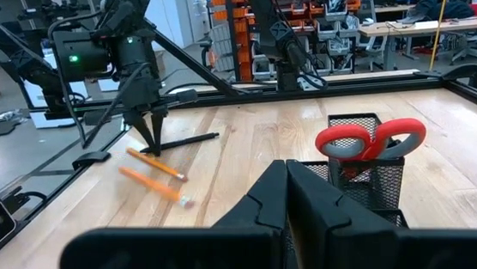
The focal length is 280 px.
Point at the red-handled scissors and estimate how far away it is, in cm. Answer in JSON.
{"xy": [367, 150], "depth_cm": 21.4}
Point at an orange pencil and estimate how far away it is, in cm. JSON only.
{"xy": [144, 180], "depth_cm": 41.3}
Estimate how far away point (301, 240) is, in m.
0.08
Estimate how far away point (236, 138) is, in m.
0.52
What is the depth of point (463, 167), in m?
0.37
